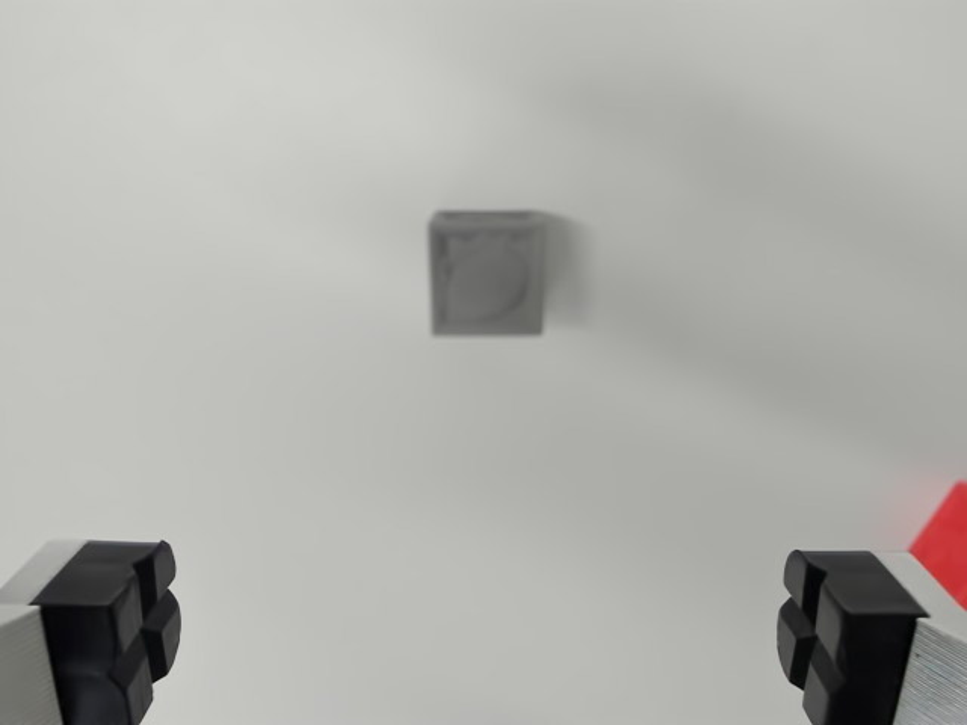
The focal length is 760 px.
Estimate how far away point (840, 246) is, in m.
0.406
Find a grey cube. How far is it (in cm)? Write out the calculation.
Position in the image: (485, 252)
Endpoints: (431, 273), (543, 273)
Apparent span = 543 − 431 = 112 px
True span ≈ 5.3 cm
Distance from the camera = focal length × true span ÷ apparent span = 760 × 5.3 ÷ 112 = 36.0 cm
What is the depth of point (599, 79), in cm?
38.4
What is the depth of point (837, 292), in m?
0.412
